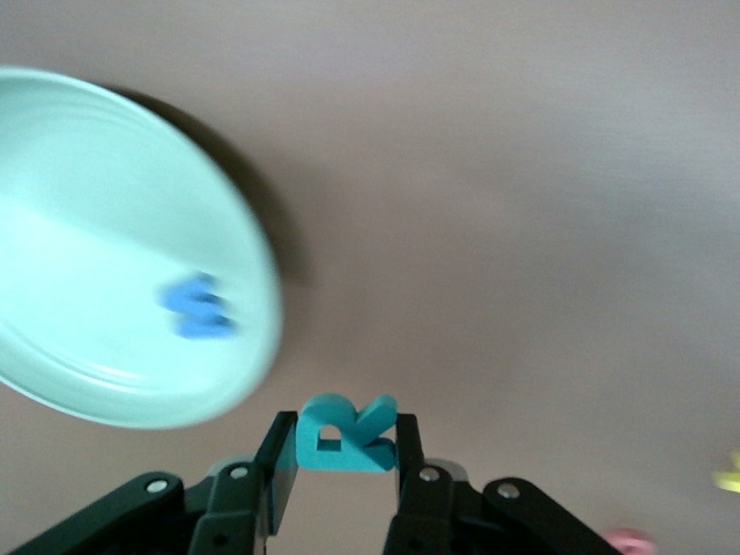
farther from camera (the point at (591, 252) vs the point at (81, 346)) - The point at (81, 346).
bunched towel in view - No.
